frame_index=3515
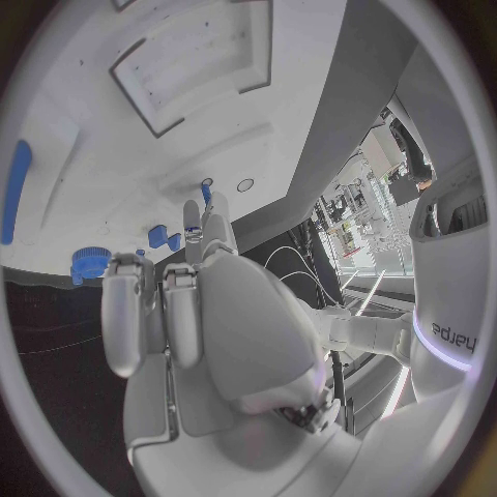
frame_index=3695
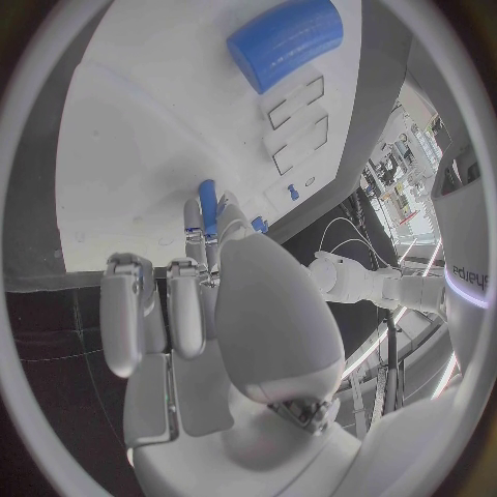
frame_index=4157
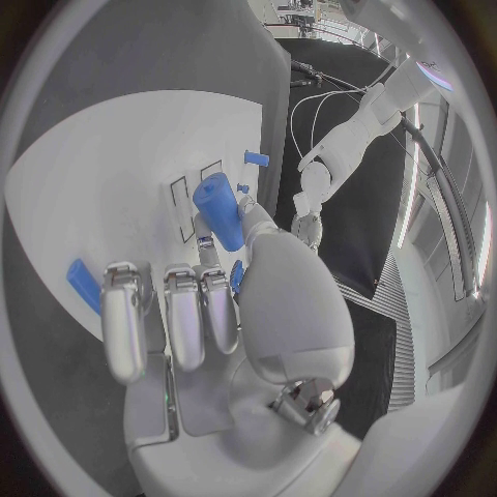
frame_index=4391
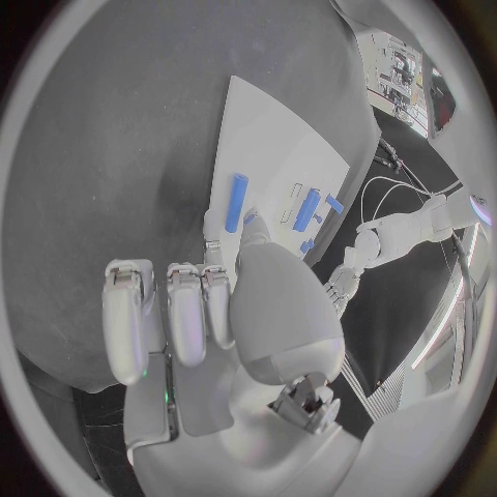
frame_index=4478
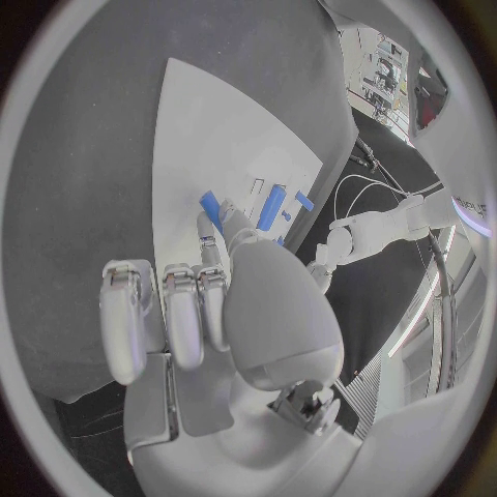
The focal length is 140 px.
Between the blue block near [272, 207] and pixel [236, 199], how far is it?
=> 62 mm
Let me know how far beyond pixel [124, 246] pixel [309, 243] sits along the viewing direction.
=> 800 mm
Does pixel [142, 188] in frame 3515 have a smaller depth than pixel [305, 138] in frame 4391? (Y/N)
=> Y
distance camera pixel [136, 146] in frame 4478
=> 76 mm
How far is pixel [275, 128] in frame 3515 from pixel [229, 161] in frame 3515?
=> 50 mm
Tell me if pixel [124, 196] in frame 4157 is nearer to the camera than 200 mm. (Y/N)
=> Y
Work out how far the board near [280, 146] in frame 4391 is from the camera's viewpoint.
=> 145 mm
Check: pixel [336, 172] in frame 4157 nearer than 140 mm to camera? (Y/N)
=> N
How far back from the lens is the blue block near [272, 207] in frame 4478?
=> 210 mm
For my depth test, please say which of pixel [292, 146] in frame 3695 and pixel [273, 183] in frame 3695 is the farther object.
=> pixel [273, 183] in frame 3695
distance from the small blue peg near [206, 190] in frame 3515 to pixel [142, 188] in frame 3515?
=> 60 mm
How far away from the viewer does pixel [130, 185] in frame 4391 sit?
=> 82 mm
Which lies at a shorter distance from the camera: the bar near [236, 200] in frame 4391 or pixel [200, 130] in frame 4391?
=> pixel [200, 130] in frame 4391
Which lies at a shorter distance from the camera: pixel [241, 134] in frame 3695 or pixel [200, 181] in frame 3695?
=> pixel [241, 134] in frame 3695
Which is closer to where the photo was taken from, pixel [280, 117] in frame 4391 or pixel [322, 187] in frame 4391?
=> pixel [280, 117] in frame 4391
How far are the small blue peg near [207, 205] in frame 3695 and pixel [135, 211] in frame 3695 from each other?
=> 79 mm
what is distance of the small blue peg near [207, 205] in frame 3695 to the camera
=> 121 mm
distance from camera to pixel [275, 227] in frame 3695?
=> 415 mm
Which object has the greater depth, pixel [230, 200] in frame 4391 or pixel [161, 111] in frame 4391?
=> pixel [230, 200] in frame 4391
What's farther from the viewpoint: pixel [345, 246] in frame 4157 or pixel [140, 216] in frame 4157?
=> pixel [345, 246] in frame 4157
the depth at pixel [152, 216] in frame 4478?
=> 114 mm
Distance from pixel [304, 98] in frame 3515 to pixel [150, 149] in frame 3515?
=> 128 mm
